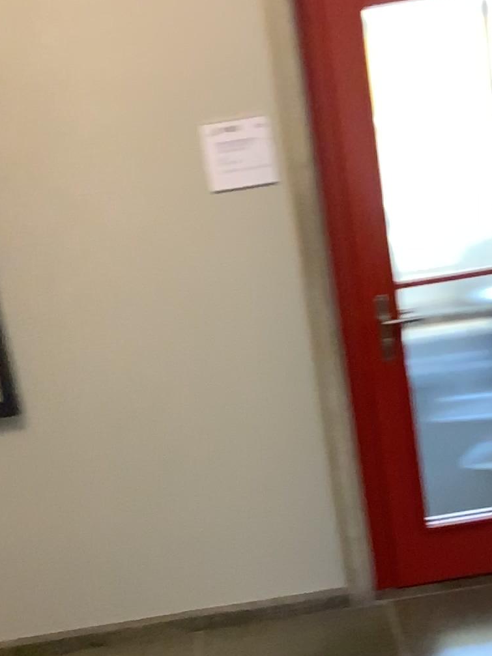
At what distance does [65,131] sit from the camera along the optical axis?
339cm

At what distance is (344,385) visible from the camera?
354 centimetres

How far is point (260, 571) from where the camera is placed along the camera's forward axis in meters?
3.61

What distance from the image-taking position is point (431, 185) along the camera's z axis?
11.3ft

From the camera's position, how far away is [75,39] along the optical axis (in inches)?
132

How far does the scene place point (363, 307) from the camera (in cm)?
351

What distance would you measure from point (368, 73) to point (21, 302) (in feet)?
4.43

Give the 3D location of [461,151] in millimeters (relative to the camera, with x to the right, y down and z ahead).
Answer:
(709, -578, 3436)

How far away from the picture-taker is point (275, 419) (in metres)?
3.53

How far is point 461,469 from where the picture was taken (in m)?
3.60

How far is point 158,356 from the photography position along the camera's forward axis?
3499mm

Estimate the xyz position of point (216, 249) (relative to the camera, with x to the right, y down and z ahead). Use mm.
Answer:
(-93, -255, 3448)

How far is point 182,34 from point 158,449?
4.40 feet

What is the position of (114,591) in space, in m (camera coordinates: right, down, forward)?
(-0.46, 0.93, 3.61)
